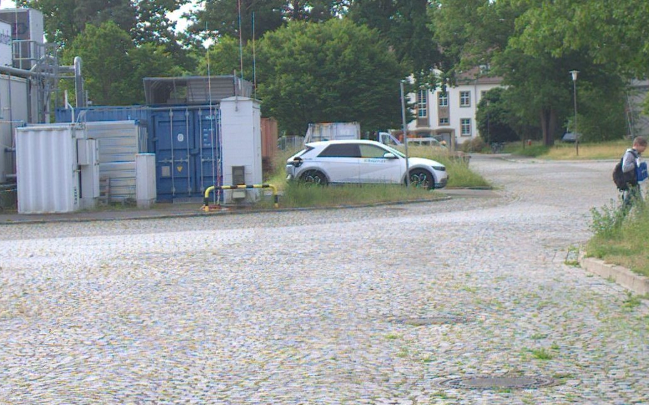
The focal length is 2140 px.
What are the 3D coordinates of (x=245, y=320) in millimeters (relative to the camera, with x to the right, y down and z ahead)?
(-702, 1049, 19157)

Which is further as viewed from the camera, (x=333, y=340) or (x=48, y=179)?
(x=48, y=179)

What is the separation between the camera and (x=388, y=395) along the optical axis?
1276cm

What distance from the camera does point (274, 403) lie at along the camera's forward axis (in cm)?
1240

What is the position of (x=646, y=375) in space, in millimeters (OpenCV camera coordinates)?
(2041, 1096, 13722)

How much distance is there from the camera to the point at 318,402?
12.4m

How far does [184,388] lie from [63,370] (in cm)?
177

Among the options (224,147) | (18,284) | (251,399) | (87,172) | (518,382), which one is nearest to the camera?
(251,399)

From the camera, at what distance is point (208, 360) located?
1517cm

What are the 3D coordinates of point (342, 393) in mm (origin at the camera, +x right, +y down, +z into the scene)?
(107, 1134, 12817)

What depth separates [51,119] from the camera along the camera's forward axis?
58737 millimetres

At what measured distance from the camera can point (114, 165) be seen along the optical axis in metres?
51.8

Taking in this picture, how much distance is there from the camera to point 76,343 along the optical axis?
17.2 meters

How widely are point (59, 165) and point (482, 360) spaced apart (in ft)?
119

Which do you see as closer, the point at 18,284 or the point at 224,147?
the point at 18,284

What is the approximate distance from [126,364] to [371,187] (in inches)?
1555

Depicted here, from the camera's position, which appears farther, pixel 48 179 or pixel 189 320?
pixel 48 179

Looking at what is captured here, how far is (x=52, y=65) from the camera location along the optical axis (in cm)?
6017

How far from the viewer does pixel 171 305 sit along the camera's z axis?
21.1 meters

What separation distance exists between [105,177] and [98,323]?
1290 inches

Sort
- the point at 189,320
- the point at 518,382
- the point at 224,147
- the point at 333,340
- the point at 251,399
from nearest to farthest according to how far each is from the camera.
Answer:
the point at 251,399
the point at 518,382
the point at 333,340
the point at 189,320
the point at 224,147

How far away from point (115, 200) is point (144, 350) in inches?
1414

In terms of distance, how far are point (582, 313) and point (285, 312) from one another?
8.91 feet
